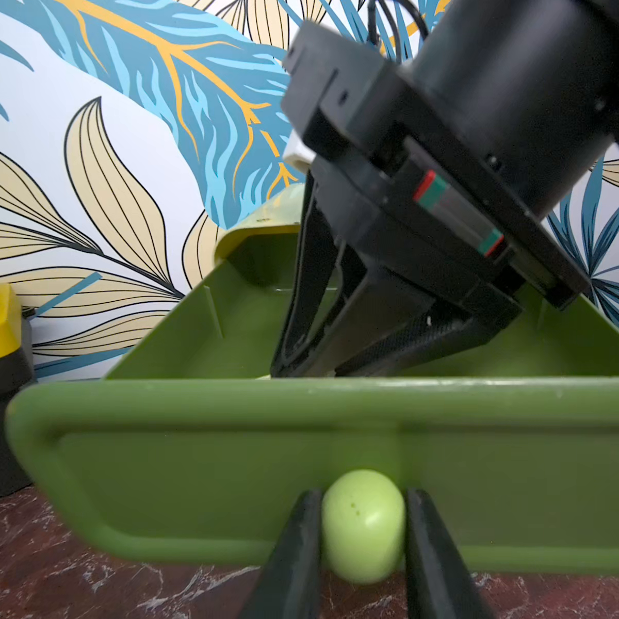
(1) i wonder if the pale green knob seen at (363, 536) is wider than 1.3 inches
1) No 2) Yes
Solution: 1
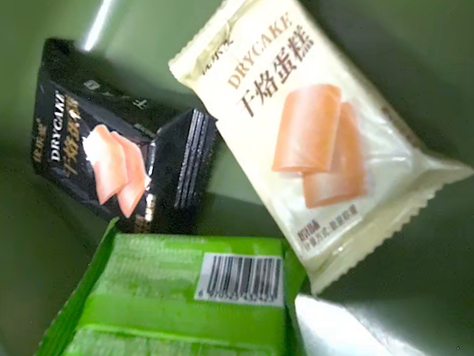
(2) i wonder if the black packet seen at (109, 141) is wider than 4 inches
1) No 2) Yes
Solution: 1
